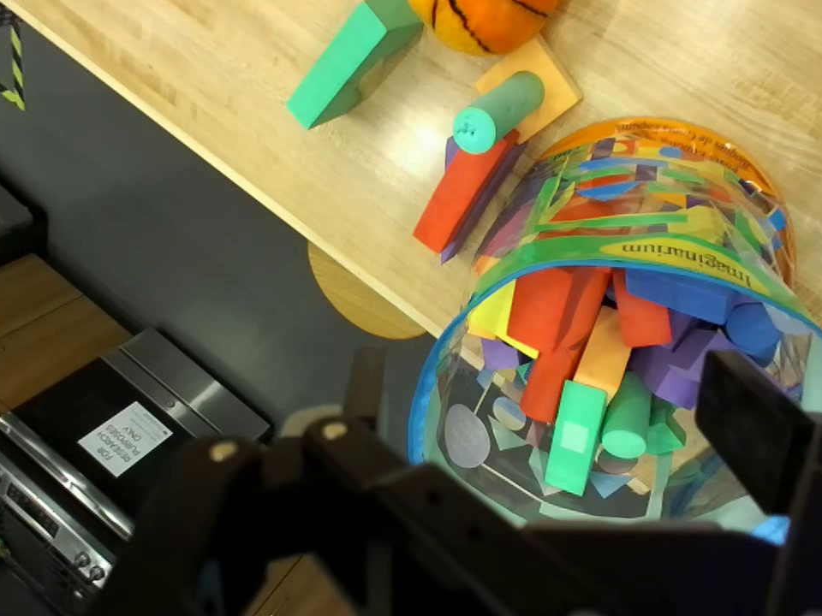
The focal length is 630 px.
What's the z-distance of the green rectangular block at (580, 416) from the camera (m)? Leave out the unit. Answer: 0.559
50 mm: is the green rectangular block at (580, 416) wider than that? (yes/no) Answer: No.
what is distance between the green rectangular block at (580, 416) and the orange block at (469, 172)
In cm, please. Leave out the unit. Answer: 24.9
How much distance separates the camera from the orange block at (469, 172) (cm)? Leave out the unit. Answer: 59.9
